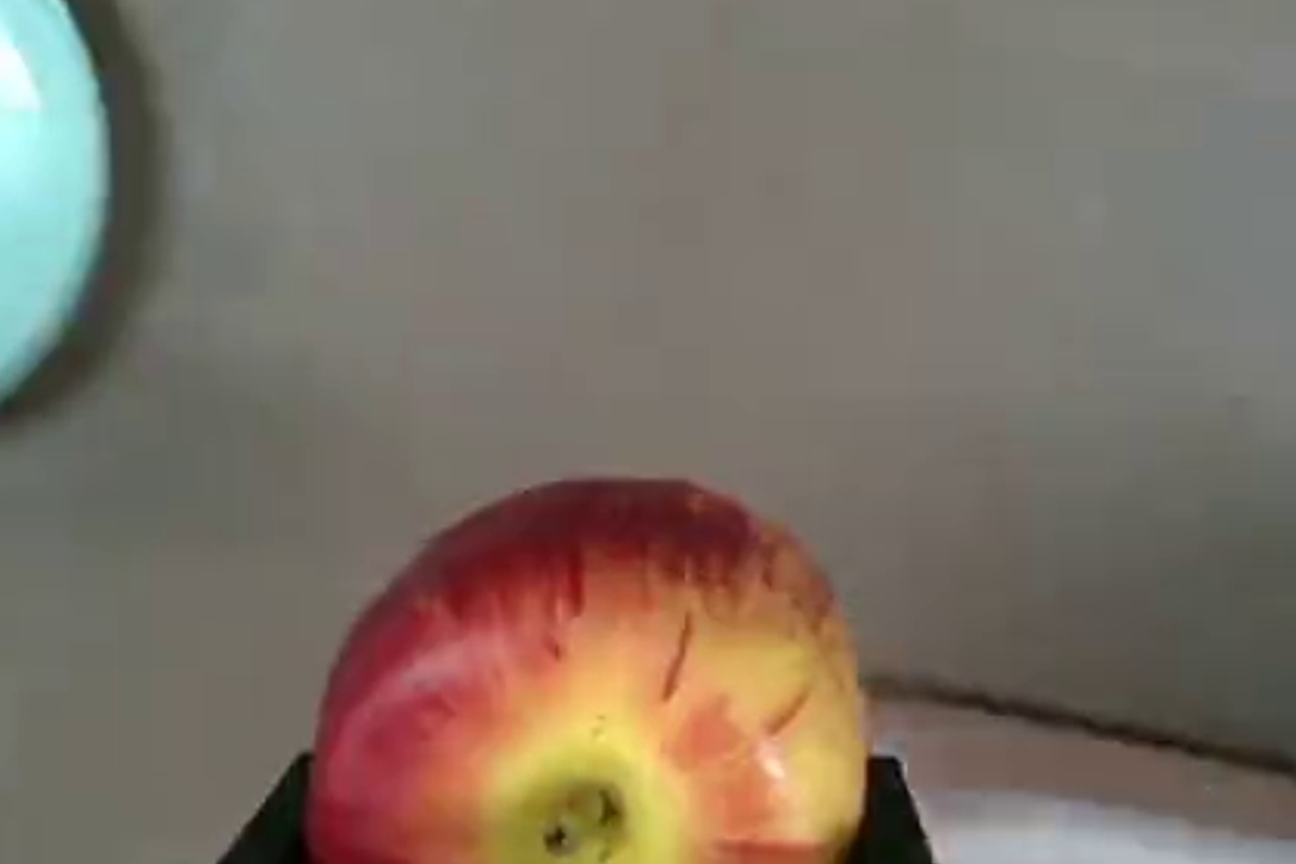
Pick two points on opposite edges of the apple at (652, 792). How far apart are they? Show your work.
Actual size ~ 5.8 cm
Endpoints: (313, 771), (858, 805)
Size in the image = sqrt((858 - 313)**2 + (805 - 771)**2) = 546 px
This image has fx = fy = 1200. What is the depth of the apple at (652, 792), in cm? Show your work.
Distance from the camera = focal length * actual size / size in the image = 1200 * 5.8 / 546 = 12.7 cm
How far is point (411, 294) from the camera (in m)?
0.405
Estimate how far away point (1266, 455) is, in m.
0.410
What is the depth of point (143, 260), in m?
0.403
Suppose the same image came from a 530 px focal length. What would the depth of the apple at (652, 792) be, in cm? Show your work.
Distance from the camera = focal length * actual size / size in the image = 530 * 5.8 / 546 = 5.6 cm
